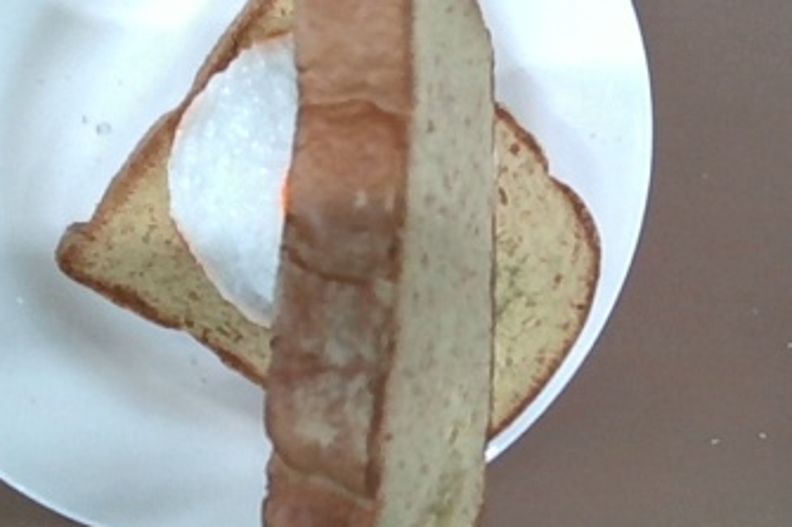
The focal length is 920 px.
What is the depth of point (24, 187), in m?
0.248
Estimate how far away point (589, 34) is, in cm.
27.3
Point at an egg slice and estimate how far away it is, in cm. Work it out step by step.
Pixel: (235, 138)
Opposite edges: (215, 286), (242, 53)
Size in the image = √((242 − 215)² + (286 − 53)²) = 235 px
True size ≈ 6.4 cm
Depth = focal length × true size ÷ size in the image = 920 × 6.4 ÷ 235 = 25.1 cm
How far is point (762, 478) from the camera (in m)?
0.406
